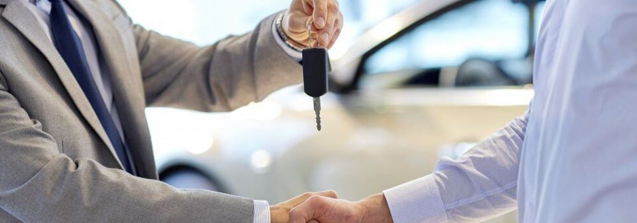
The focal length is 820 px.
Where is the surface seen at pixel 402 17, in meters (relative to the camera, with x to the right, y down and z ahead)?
(0.34, -0.38, 3.29)

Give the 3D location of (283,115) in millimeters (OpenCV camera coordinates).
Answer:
(-141, 15, 3324)

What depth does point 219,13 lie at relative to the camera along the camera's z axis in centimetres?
646

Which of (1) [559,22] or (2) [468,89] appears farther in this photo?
(2) [468,89]

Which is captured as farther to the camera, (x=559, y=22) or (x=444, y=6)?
(x=444, y=6)

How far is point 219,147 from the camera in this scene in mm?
3453

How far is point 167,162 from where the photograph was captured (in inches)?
142

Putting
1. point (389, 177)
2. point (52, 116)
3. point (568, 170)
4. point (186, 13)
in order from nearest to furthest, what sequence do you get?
point (568, 170) → point (52, 116) → point (389, 177) → point (186, 13)

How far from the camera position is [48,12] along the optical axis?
1.65 metres

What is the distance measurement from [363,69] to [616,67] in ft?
7.11

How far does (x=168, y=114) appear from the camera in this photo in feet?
12.3

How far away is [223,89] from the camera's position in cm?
197

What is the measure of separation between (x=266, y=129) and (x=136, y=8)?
9.59 ft

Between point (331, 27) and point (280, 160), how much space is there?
5.78ft

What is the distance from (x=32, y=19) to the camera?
151 cm

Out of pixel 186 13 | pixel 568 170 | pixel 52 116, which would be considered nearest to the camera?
pixel 568 170

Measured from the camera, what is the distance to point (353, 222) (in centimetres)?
159

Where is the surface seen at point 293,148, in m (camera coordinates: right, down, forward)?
(-0.10, 0.14, 3.23)

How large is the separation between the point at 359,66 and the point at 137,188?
78.3 inches

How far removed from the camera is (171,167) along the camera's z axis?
11.8ft

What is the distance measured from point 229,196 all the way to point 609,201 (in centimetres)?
62

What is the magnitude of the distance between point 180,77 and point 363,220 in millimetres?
653
